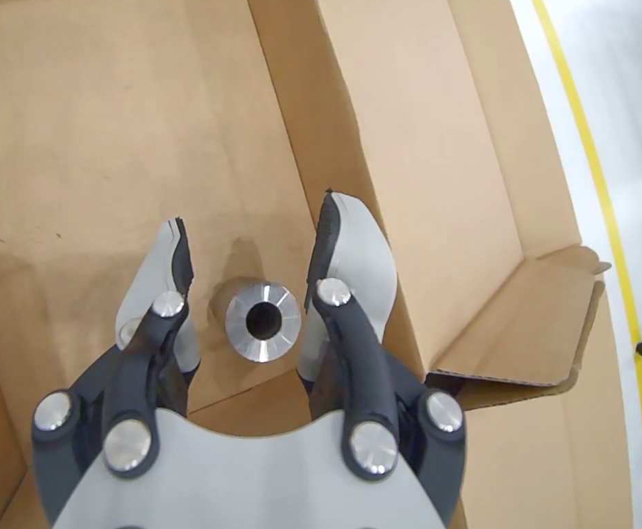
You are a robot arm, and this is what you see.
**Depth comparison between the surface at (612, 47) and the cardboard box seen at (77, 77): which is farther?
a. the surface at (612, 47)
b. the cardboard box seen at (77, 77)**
a

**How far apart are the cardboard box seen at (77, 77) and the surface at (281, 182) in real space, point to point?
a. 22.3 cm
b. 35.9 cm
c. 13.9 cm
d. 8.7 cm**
c

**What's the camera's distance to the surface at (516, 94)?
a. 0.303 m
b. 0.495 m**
a

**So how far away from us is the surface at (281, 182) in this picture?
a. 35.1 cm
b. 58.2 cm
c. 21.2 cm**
c

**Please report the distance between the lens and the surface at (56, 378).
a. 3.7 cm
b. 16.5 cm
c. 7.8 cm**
b

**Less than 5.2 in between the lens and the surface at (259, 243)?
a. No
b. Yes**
a

